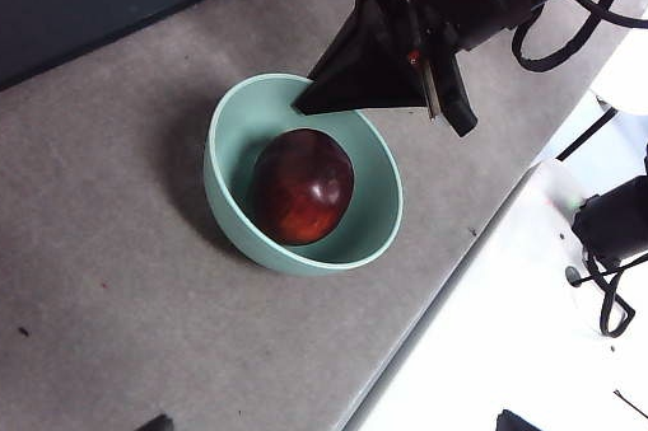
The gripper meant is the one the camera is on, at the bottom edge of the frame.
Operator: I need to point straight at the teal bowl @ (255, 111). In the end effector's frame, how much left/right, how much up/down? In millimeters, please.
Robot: left 49 mm and up 50 mm
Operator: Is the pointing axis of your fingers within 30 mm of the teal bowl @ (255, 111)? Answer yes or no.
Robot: no
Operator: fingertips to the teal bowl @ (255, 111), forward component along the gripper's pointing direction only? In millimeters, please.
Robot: about 251 mm
